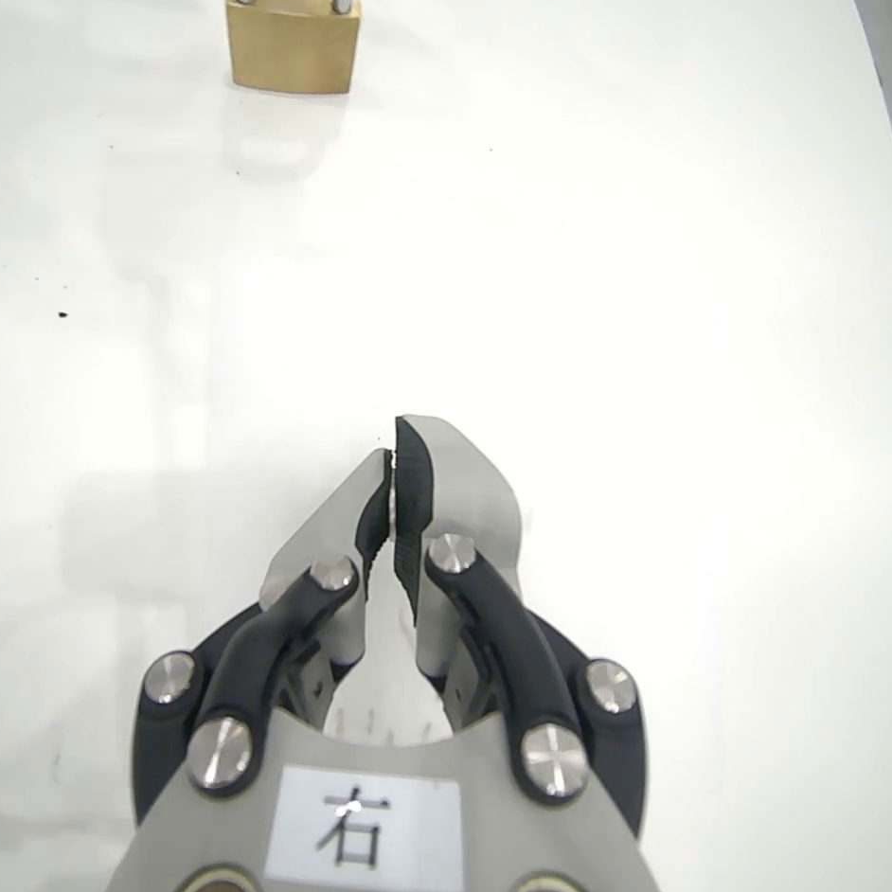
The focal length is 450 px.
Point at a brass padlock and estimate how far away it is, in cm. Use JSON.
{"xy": [292, 50], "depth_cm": 15.3}
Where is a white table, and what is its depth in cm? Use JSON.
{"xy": [656, 252], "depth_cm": 19.5}
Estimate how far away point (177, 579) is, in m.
0.139
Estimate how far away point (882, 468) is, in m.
0.212
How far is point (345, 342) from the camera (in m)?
0.161
